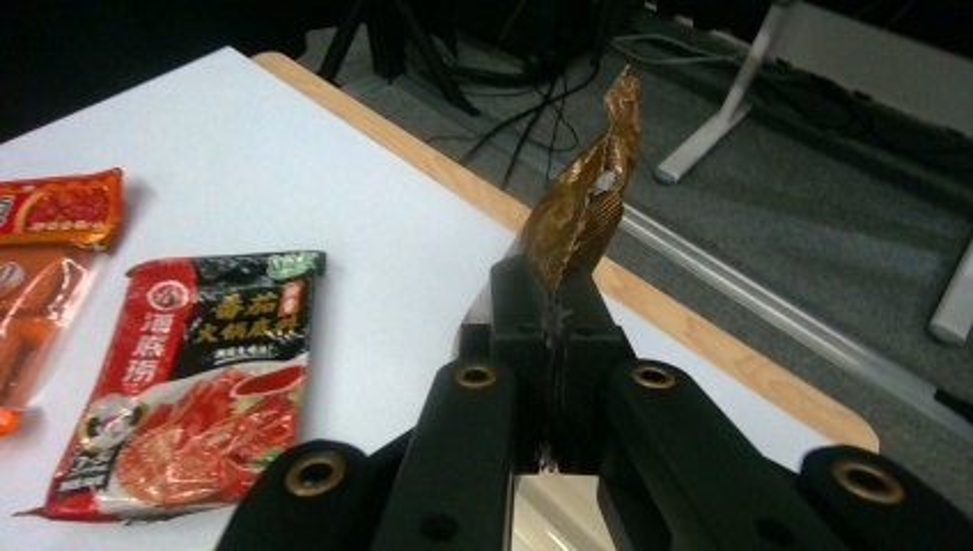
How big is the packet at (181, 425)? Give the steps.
Real size: about 19.5 cm
Endpoints: (142, 517), (254, 256)
Size in the image = sqrt((254 - 142)^2 + (517 - 256)^2) = 284 px
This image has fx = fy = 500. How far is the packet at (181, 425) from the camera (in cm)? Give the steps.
Distance from the camera = focal length * real size / size in the image = 500 * 19.5 / 284 = 34.3 cm
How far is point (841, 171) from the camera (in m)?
1.513
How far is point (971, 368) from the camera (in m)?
1.135
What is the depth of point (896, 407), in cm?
107.5
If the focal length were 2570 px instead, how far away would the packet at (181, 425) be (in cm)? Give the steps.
Distance from the camera = focal length * real size / size in the image = 2570 * 19.5 / 284 = 176.5 cm
